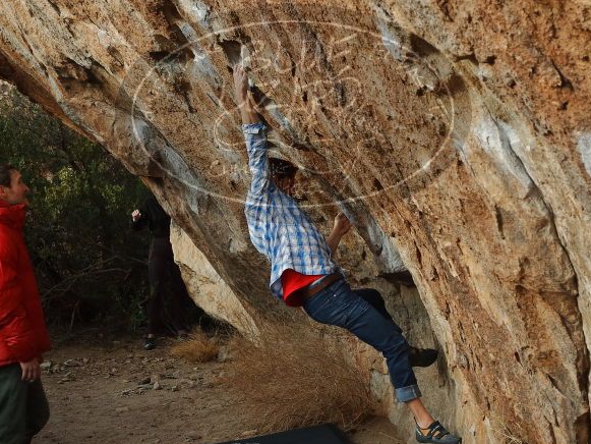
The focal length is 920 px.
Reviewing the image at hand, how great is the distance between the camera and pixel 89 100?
634 cm

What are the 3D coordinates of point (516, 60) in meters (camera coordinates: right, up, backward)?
(0.61, 0.45, -2.58)

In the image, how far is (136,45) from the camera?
4924mm

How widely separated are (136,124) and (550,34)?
436cm

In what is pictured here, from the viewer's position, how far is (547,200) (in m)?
3.05

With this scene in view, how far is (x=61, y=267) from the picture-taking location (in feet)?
33.9

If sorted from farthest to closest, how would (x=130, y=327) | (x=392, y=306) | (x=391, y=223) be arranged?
(x=130, y=327), (x=392, y=306), (x=391, y=223)

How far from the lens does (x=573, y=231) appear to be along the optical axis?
9.71 ft

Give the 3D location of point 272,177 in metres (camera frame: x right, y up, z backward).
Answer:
(-0.11, 0.21, -4.40)

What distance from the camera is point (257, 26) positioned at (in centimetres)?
390

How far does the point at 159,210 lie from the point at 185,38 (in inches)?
179

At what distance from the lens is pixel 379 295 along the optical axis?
478 centimetres

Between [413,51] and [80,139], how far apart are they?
28.3 ft

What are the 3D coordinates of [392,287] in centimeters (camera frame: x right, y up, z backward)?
(56, -38, -537)

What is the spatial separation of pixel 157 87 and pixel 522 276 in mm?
2770

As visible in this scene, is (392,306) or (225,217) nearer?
(392,306)

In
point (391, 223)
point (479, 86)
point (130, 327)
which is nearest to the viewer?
point (479, 86)

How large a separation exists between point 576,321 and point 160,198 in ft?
14.5

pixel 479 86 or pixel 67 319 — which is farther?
pixel 67 319

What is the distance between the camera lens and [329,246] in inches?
177

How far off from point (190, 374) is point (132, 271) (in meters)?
2.71

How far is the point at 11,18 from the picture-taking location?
20.0 feet
